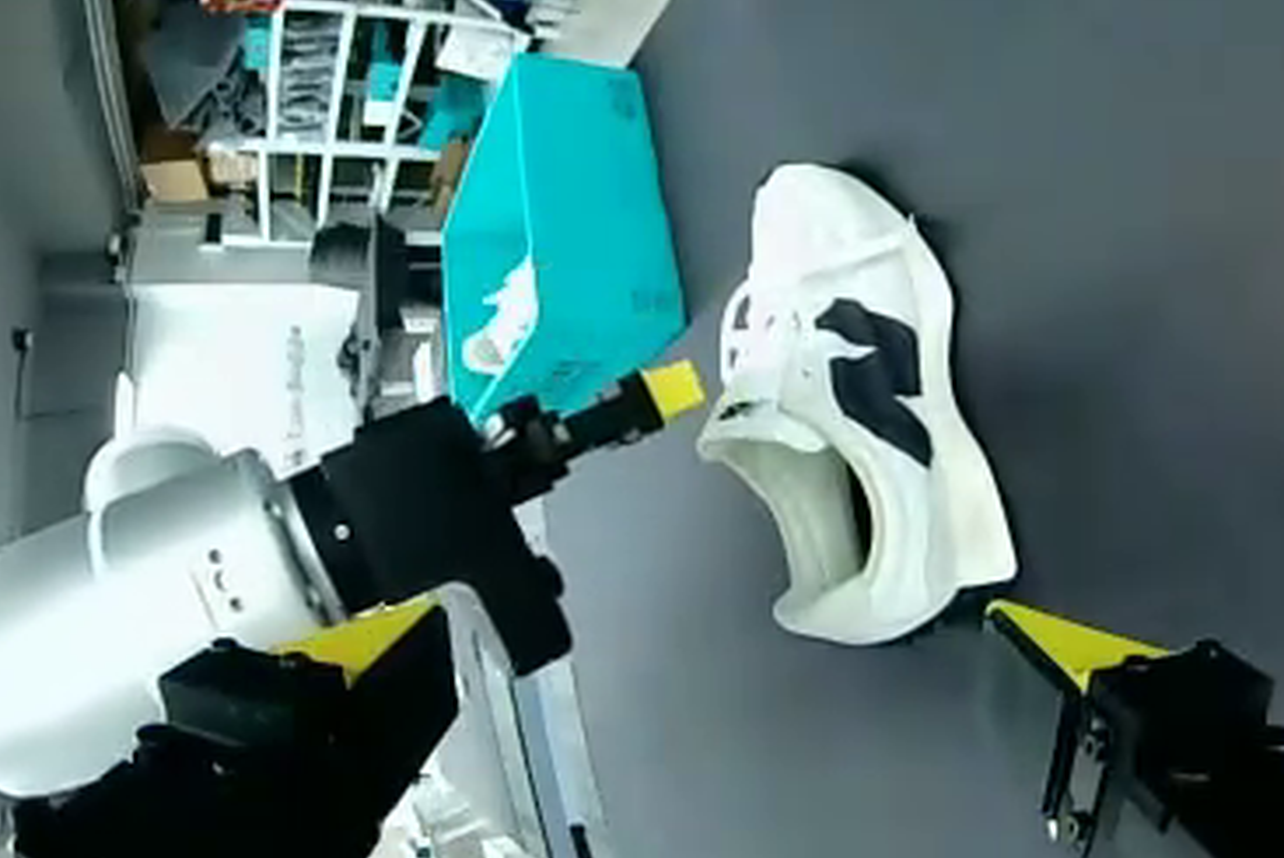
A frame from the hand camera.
Do you know how wide the shoe seen at (x=841, y=421) is? Reply in plain English.
Best guess: 13.6 cm.
